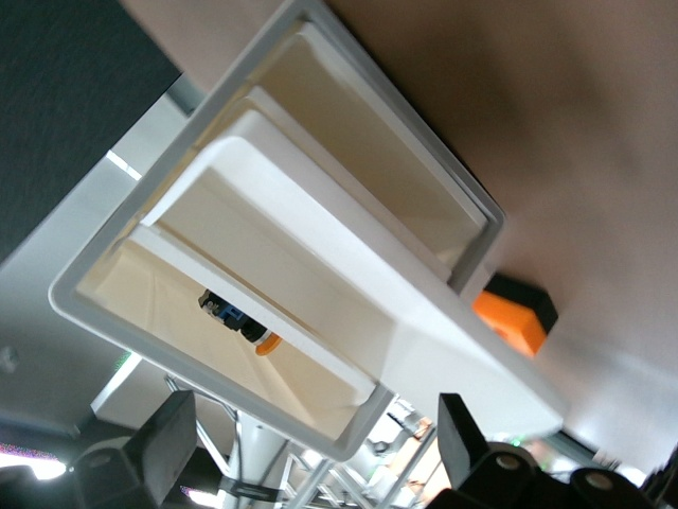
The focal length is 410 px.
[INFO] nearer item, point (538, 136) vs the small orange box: point (538, 136)
